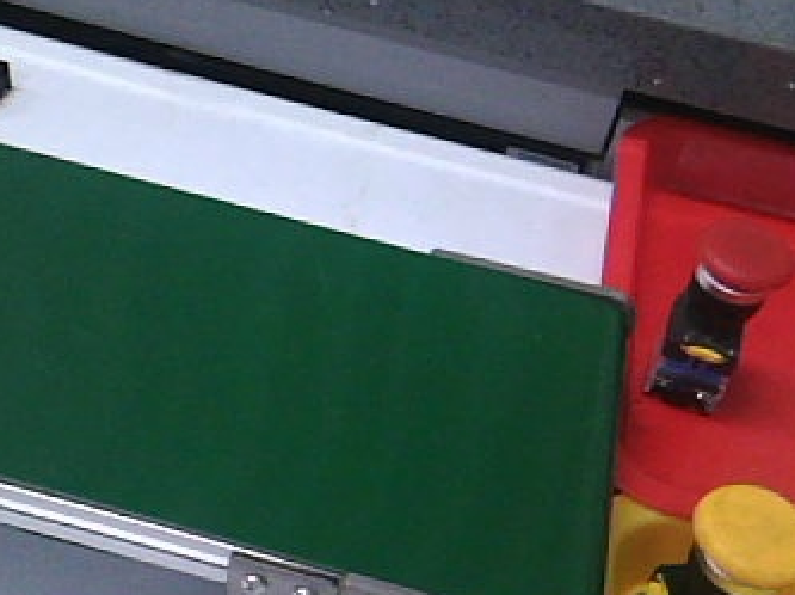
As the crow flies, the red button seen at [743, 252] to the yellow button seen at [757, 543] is six inches.
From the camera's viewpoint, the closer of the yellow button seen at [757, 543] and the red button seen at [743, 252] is the yellow button.
